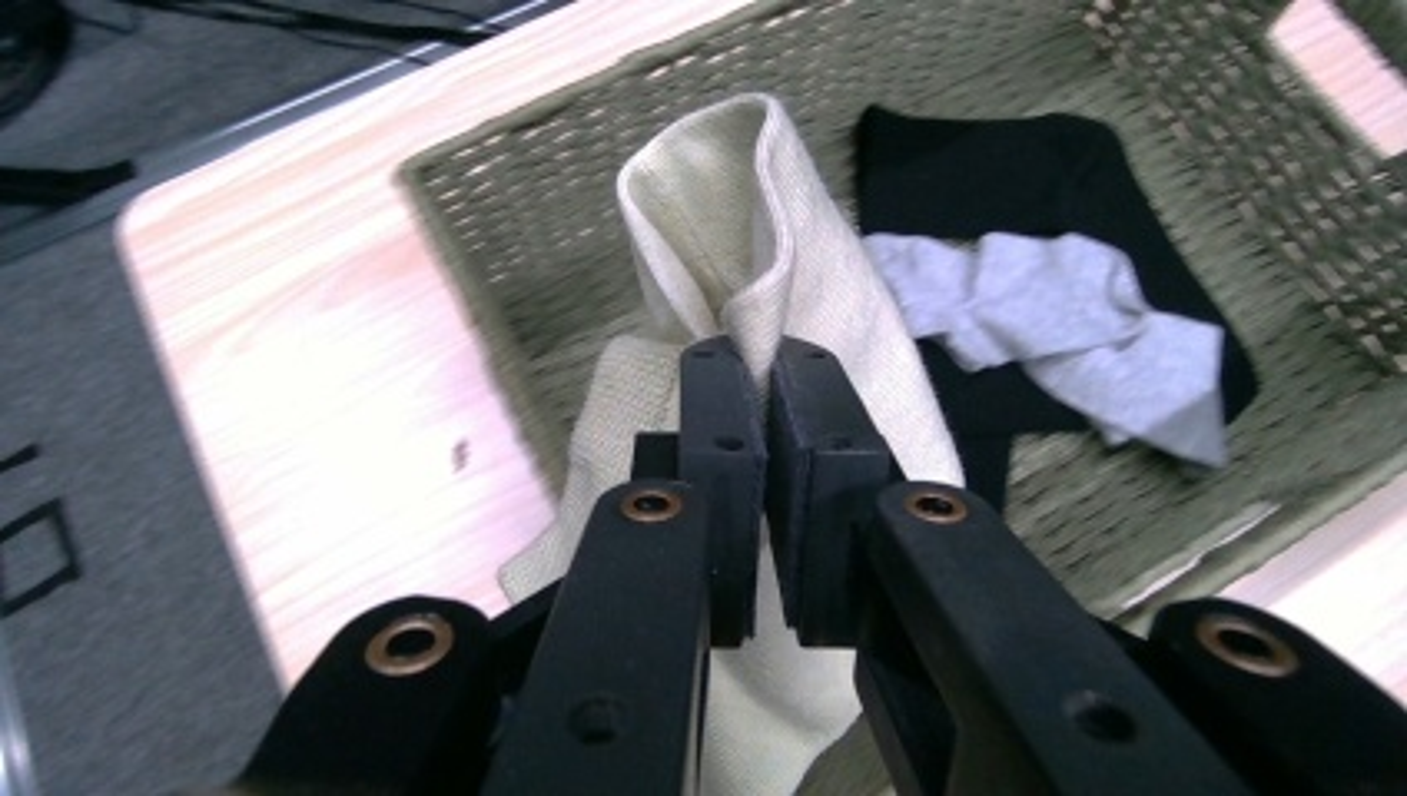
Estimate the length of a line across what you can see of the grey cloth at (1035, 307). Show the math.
True size ≈ 16.6 cm
Opposite edges: (897, 236), (1219, 401)
Size in pixels = sqrt((1219 - 897)^2 + (401 - 236)^2) = 362 px
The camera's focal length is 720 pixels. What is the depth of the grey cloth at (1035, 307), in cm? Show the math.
Depth = focal length * true size / size in pixels = 720 * 16.6 / 362 = 33.0 cm
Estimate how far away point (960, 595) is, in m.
0.061
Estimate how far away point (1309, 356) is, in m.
0.358
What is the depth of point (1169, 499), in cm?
33.6
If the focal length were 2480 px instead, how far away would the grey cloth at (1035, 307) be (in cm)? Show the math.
Depth = focal length * true size / size in pixels = 2480 * 16.6 / 362 = 113.7 cm
